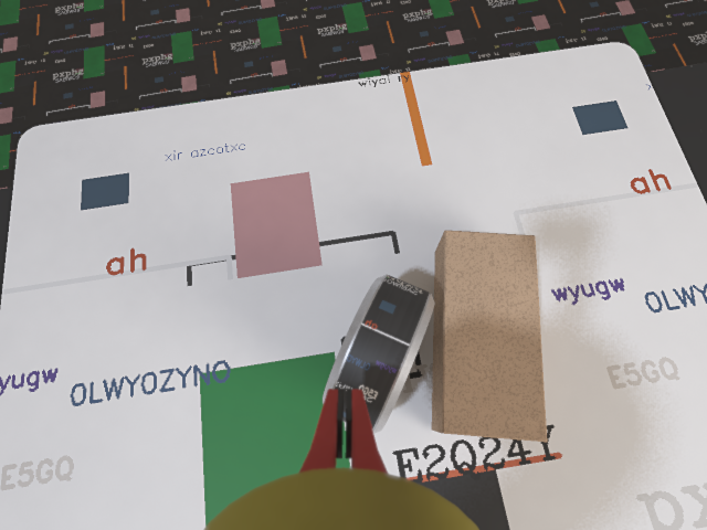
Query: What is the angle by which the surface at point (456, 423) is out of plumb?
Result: 90°
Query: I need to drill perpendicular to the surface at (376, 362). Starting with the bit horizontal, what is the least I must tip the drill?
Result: 77°
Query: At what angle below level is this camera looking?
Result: 72°
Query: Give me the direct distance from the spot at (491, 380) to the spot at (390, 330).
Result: 8 cm
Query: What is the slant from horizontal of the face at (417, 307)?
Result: 35°
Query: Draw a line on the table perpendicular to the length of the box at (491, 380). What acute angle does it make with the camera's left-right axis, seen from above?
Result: 9°
